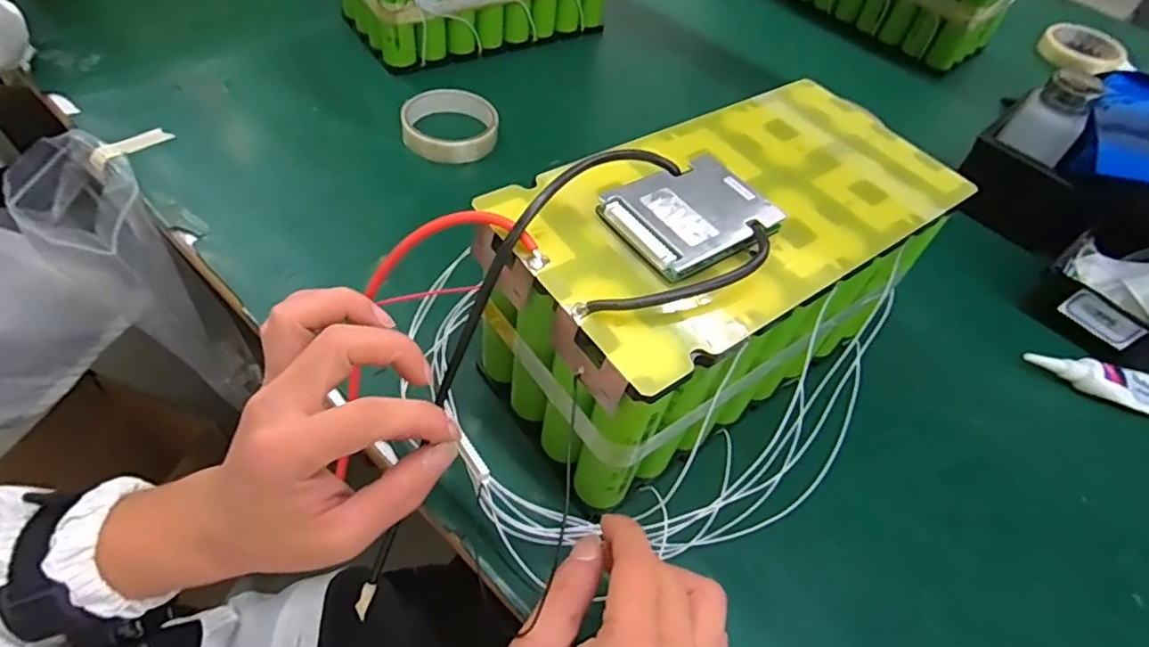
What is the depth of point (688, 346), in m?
0.305
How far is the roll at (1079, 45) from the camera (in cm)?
81.7
